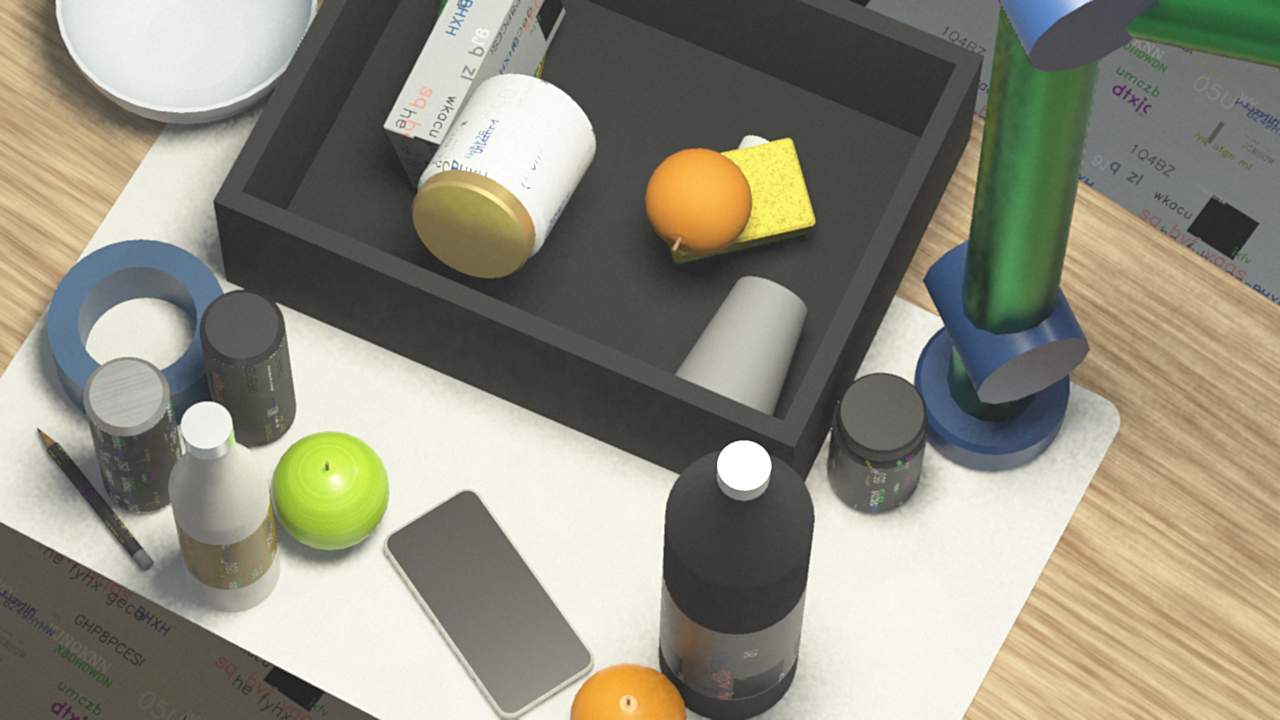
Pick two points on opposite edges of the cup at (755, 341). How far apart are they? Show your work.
Real size: about 5.7 cm
Edge pixels: (710, 322), (793, 357)
Apparent size = sqrt((793 - 710)^2 + (357 - 322)^2) = 90 px
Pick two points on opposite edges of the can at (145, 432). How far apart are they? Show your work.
Real size: about 5.2 cm
Edge pixels: (93, 443), (176, 426)
Apparent size = sqrt((176 - 93)^2 + (443 - 426)^2) = 85 px
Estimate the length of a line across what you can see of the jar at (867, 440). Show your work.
Real size: about 5.9 cm
Edge pixels: (830, 435), (924, 449)
Apparent size = sqrt((924 - 830)^2 + (449 - 435)^2) = 95 px
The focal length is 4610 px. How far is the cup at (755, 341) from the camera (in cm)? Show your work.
Distance from the camera = focal length * real size / apparent size = 4610 * 5.7 / 90 = 292.0 cm
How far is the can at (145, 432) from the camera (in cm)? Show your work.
Distance from the camera = focal length * real size / apparent size = 4610 * 5.2 / 85 = 282.0 cm
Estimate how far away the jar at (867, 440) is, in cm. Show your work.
Distance from the camera = focal length * real size / apparent size = 4610 * 5.9 / 95 = 286.3 cm
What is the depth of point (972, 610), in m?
2.922
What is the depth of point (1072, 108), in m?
2.539
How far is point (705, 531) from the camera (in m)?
2.662
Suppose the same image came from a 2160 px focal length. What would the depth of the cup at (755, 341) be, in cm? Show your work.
Distance from the camera = focal length * real size / apparent size = 2160 * 5.7 / 90 = 136.8 cm
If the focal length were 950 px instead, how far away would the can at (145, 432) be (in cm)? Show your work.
Distance from the camera = focal length * real size / apparent size = 950 * 5.2 / 85 = 58.1 cm
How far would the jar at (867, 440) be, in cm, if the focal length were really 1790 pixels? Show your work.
Distance from the camera = focal length * real size / apparent size = 1790 * 5.9 / 95 = 111.2 cm
